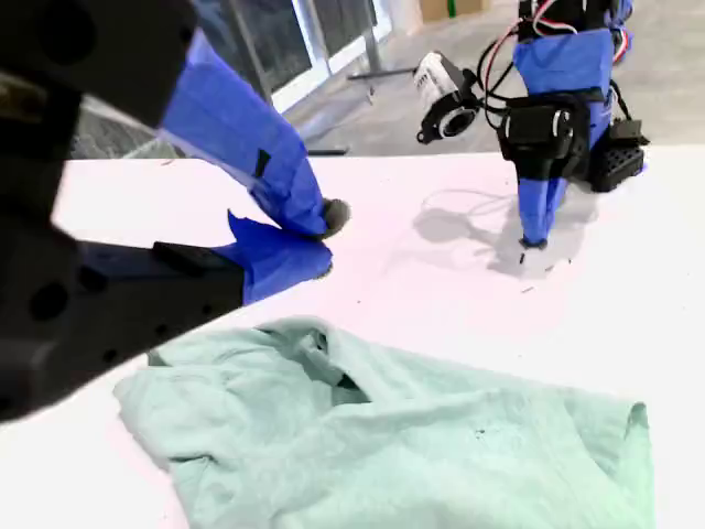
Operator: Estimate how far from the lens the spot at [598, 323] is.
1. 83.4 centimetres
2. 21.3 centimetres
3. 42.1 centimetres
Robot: 2
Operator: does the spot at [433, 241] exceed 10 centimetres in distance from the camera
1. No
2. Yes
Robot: 2
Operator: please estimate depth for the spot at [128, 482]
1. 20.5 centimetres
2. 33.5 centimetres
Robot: 1
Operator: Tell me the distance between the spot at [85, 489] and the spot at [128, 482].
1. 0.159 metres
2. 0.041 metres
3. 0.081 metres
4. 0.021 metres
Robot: 4
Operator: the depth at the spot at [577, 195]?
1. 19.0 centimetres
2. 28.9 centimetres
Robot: 2
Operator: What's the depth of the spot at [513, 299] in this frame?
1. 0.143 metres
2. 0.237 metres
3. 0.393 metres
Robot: 2
